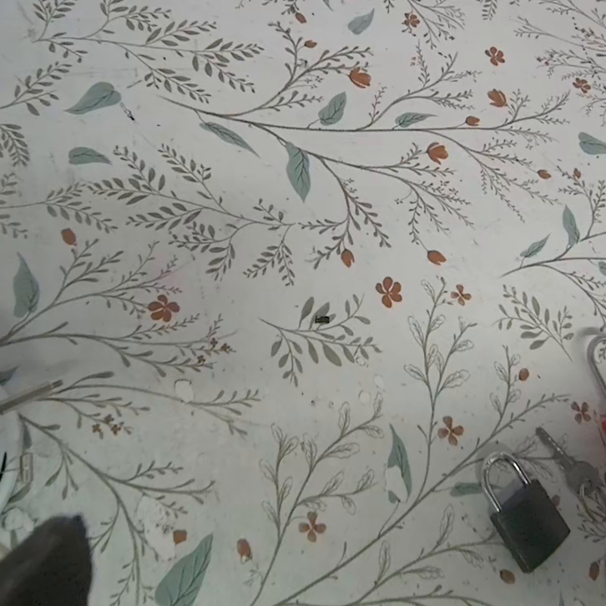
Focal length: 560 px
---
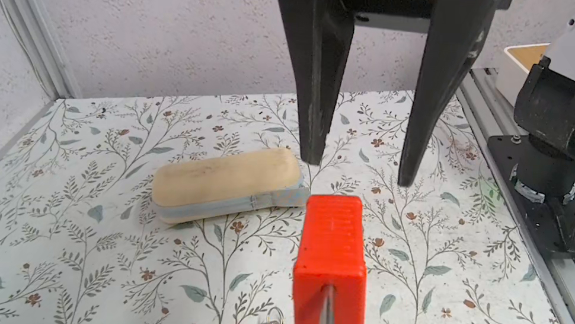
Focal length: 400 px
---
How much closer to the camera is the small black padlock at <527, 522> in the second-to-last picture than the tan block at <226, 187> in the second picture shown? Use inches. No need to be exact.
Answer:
7in.
